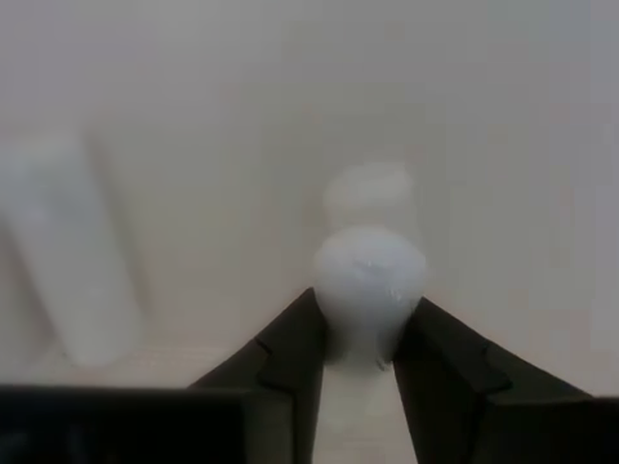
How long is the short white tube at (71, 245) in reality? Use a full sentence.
A ruler laid along the short white tube at (71, 245) would read about 0.075 metres.

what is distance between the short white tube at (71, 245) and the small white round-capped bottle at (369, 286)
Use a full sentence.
The distance from the short white tube at (71, 245) to the small white round-capped bottle at (369, 286) is 0.088 metres.

